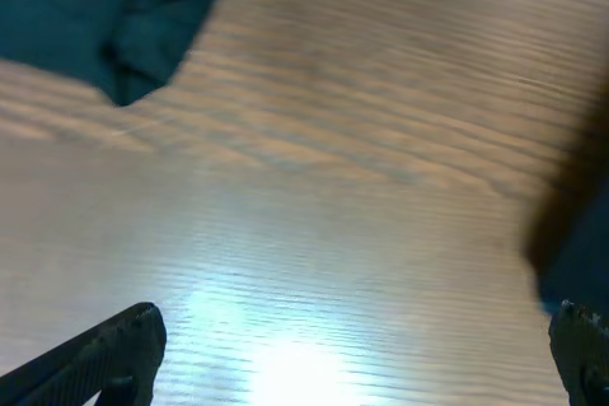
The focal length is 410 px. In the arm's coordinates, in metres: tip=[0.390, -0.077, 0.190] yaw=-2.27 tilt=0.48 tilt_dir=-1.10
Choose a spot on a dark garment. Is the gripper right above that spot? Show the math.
Dark garment: pixel (85, 12)
Spot straight below the gripper: (301, 219)
Error right in the picture ~ -0.118 m
Error up in the picture ~ 0.117 m
Picture right, in the arm's axes = (cos(yaw), sin(yaw)) = (cos(-2.27), sin(-2.27)) = (-0.644, -0.765)
Picture up, in the arm's axes = (-sin(yaw), cos(yaw)) = (0.765, -0.644)
Move = error right * picture right + error up * picture up = -0.118 * (-0.644, -0.765) + 0.117 * (0.765, -0.644) = (0.165, 0.015) m
New position = tip + move = (0.390, -0.077) + (0.165, 0.015) = (0.555, -0.062) m
Distance to move = sqrt(0.165**2 + 0.015**2) = 0.166 m
Lined up (within 0.02 m)? 0.166 >= 0.02, so no
